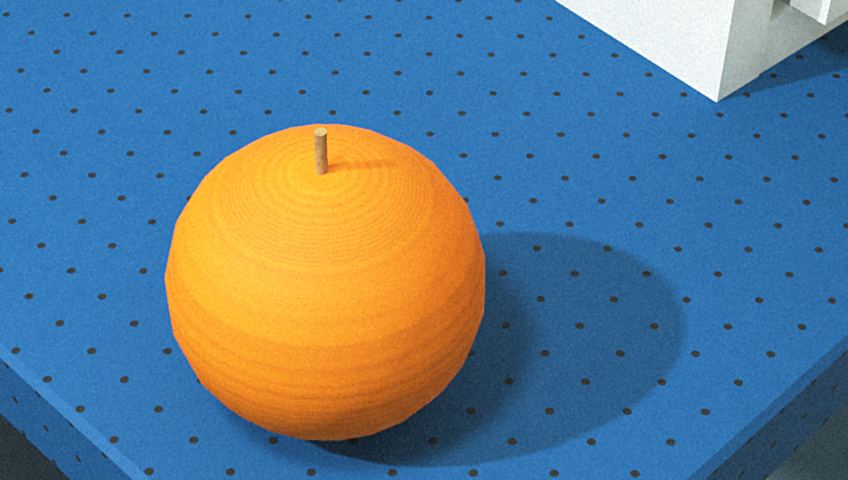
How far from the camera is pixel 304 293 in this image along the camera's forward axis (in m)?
0.309

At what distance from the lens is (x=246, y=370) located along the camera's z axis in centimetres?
31.7

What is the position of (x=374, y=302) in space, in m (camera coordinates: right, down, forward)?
(-0.010, 0.012, 0.311)

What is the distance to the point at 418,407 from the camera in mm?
333

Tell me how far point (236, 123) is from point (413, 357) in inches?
5.19

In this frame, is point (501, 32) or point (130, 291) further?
point (501, 32)

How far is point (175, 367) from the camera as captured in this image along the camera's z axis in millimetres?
366

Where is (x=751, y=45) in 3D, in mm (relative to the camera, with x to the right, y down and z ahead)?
(88, -52, 434)

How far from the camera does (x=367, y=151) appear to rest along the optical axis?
328 mm

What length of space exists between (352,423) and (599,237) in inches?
3.95

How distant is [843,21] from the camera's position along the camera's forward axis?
46.4cm

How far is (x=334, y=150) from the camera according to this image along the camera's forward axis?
326 mm

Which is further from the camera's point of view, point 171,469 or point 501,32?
point 501,32

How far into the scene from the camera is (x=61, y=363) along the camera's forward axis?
0.367 m

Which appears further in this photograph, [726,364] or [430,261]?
[726,364]

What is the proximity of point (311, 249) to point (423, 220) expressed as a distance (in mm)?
24

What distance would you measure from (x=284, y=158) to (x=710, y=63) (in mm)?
153

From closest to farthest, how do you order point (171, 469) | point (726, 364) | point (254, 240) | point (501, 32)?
point (254, 240) < point (171, 469) < point (726, 364) < point (501, 32)

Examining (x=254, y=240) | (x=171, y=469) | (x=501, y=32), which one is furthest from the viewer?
(x=501, y=32)

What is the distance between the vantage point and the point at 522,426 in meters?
0.355

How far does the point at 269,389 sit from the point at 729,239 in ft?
0.447

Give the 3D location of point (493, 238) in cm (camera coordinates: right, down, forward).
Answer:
(1.7, 0.0, 39.8)

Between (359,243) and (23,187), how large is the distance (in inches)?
5.23
